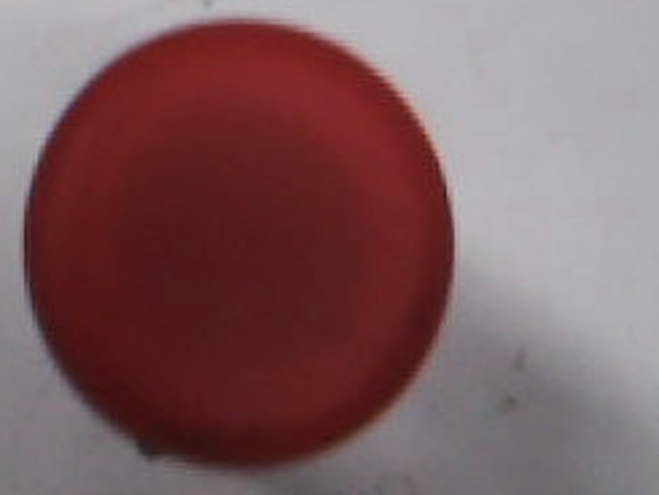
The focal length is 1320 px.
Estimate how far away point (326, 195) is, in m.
0.118
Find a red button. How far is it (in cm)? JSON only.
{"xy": [240, 219], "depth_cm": 11.7}
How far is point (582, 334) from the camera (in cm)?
19.3
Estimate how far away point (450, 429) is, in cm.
19.0
